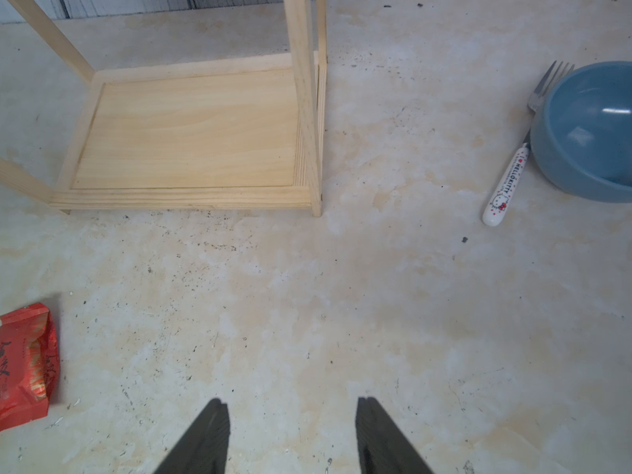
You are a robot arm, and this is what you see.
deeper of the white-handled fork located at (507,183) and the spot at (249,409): the white-handled fork located at (507,183)
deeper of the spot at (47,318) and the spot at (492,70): the spot at (492,70)
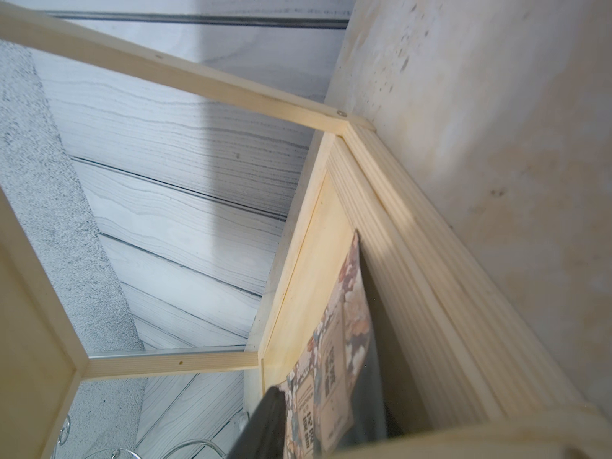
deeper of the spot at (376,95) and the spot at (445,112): the spot at (376,95)
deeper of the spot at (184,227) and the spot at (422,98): the spot at (184,227)
